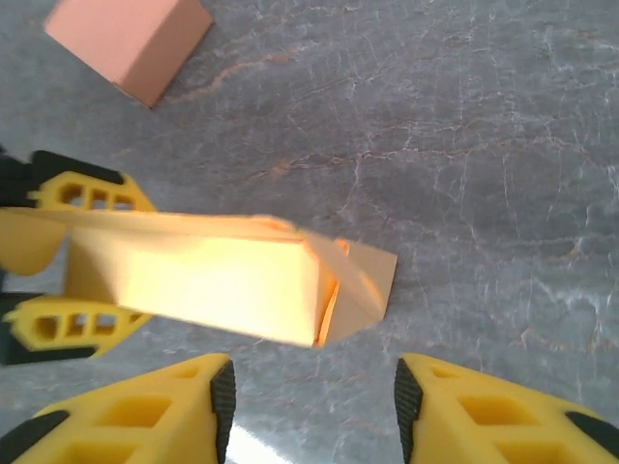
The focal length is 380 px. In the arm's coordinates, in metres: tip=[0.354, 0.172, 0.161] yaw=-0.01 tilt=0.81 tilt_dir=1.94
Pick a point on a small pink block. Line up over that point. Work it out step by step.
Small pink block: pixel (136, 43)
Going straight down, the gripper lands at: (403, 351)
Error right in the image ~ -0.197 m
Error up in the image ~ 0.248 m
Image right, in the arm's axes = (cos(yaw), sin(yaw)) = (cos(-0.01), sin(-0.01)) = (1.000, -0.010)
Image up, in the arm's axes = (-sin(yaw), cos(yaw)) = (0.010, 1.000)
Move = error right * image right + error up * image up = -0.197 * (1.000, -0.010) + 0.248 * (0.010, 1.000) = (-0.195, 0.250) m
Target = tip + move = (0.354, 0.172) + (-0.195, 0.250) = (0.159, 0.422) m
Length of the move = sqrt((-0.195)**2 + 0.250**2) = 0.317 m
Lined up already (within 0.02 m)? 0.317 >= 0.02, so no
